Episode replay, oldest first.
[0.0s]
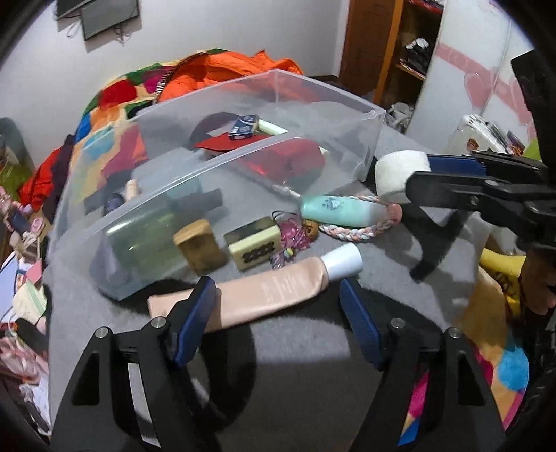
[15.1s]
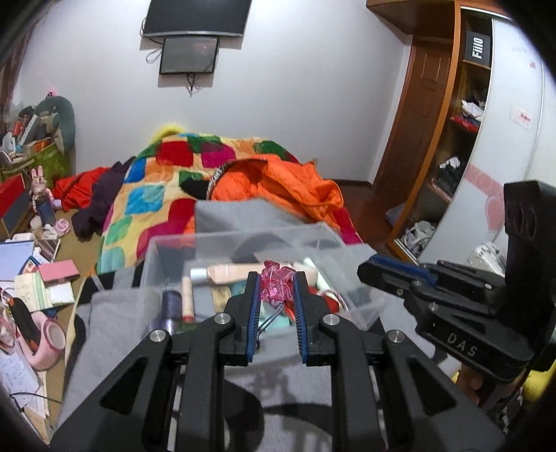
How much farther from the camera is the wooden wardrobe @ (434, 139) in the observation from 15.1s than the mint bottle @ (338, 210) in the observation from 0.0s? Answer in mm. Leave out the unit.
836
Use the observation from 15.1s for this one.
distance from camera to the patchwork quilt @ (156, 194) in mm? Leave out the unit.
585
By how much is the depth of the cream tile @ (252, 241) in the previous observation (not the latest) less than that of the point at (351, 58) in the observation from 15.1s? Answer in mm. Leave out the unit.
1306
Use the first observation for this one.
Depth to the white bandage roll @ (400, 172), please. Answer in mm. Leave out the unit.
104
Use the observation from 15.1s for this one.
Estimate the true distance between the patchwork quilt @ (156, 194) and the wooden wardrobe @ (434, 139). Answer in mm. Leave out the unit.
1476
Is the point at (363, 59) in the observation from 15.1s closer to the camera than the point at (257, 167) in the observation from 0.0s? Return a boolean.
False
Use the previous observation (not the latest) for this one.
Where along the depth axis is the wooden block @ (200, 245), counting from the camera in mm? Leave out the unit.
123
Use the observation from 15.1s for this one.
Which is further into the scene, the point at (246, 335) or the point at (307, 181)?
point at (307, 181)
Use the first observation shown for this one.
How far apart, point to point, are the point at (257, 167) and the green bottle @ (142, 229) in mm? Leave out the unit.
74
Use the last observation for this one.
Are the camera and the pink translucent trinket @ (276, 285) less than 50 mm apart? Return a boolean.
False
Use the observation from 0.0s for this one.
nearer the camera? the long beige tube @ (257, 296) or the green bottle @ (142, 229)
green bottle
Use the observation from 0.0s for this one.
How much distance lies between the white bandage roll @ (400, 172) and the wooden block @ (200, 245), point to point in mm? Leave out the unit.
125
